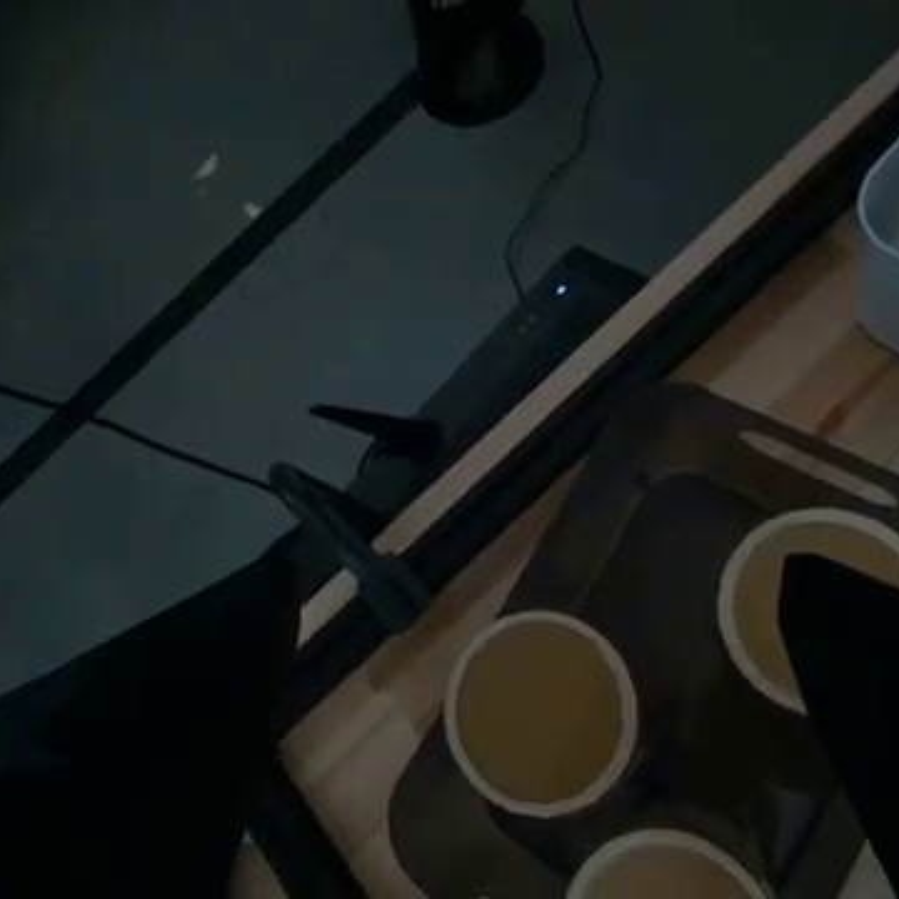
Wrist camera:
<question>Measure the width of the tan-lidded jars from the image. Report lengths in inches.</question>
<answer>2.3 inches</answer>
<question>Give the depth of the tan-lidded jars relative to the camera. Report lengths in inches.</question>
<answer>9.4 inches</answer>
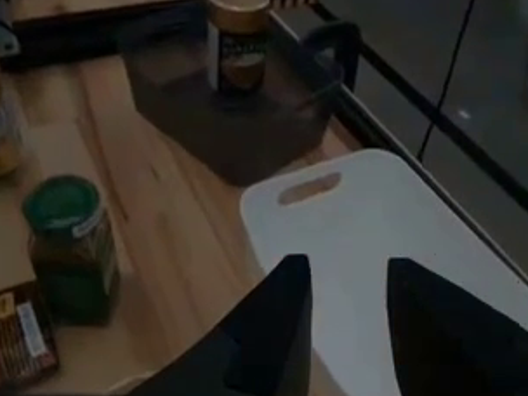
<question>Measure the width of the green-lidded jar at pixel (72,247) from the image. Report lengths in inches.</question>
<answer>2.0 inches</answer>
<question>Give the depth of the tan-lidded jar at pixel (240,35) relative to the camera. Report lengths in inches.</question>
<answer>21.1 inches</answer>
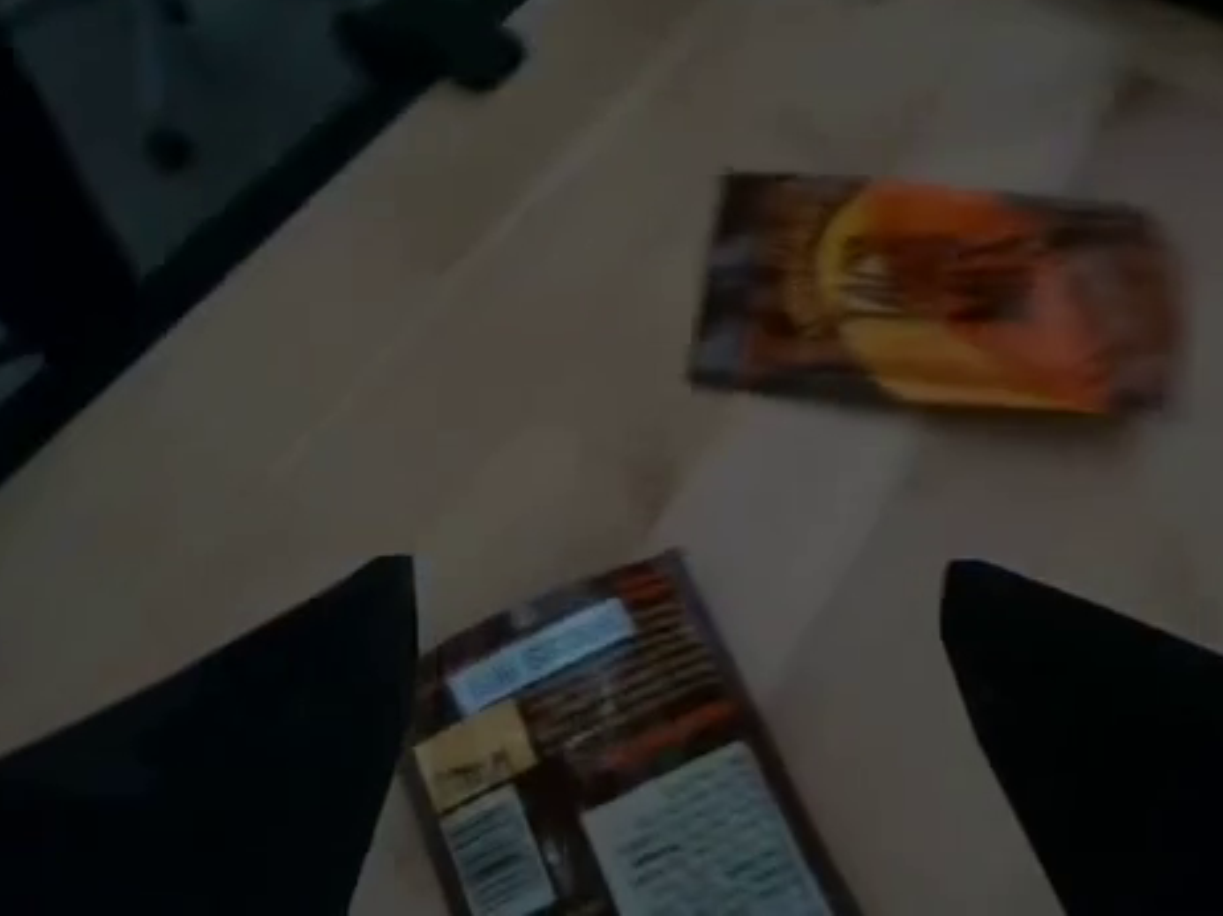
<question>Give the depth of the brown packet at pixel (607,761) relative to the camera. Report lengths in inches.</question>
<answer>7.2 inches</answer>
